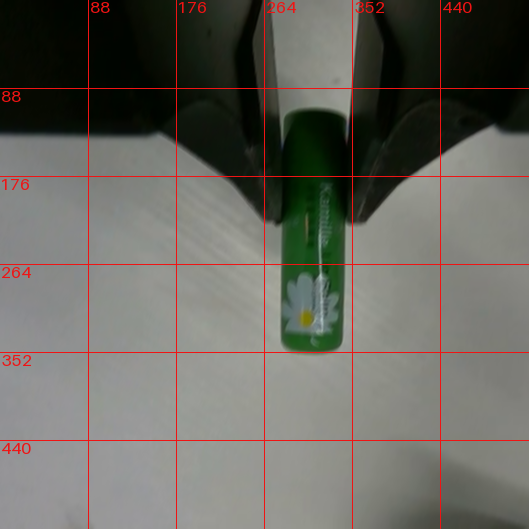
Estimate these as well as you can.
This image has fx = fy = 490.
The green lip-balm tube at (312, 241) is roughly 18 mm across.
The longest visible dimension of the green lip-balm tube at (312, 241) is 68 mm.
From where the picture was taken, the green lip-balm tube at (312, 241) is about 135 mm away.
